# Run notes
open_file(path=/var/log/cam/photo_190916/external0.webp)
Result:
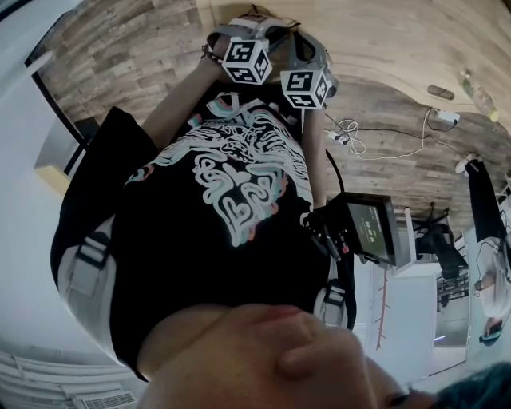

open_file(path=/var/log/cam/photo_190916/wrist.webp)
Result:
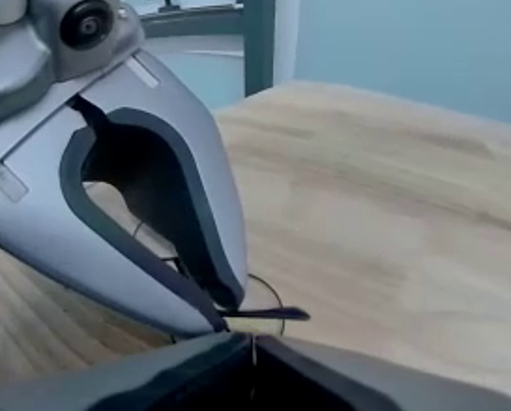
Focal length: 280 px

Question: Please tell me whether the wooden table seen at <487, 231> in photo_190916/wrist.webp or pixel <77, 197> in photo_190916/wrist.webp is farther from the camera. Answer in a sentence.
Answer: I'd go with the wooden table seen at <487, 231> in photo_190916/wrist.webp.

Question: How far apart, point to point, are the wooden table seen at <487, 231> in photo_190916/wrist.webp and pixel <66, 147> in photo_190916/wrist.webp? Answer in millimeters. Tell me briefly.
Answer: 282mm

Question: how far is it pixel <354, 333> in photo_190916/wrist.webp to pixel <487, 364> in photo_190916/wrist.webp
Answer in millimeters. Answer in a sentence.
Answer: I'd say 74mm.

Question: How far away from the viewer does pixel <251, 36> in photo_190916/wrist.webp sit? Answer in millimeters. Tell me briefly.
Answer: 899mm.

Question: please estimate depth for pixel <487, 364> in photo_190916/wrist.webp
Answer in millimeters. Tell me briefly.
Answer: Depth: 112mm.

